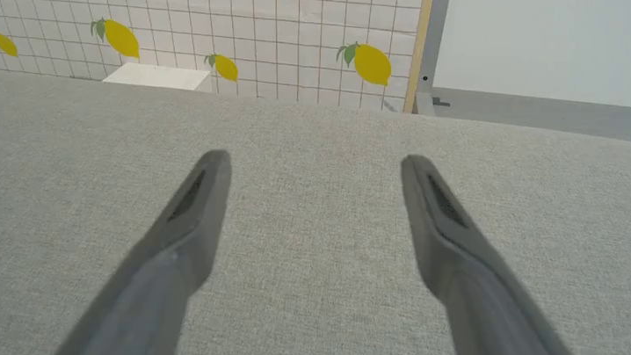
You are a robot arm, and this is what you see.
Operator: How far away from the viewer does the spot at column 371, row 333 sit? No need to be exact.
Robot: 243 mm or so.
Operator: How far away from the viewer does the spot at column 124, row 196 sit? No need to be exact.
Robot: 311 mm or so.
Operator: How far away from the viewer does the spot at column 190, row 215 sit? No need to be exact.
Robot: 88 mm or so.
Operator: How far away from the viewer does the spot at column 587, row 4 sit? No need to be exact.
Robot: 915 mm or so.
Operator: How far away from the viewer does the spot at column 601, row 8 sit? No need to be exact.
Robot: 915 mm or so.
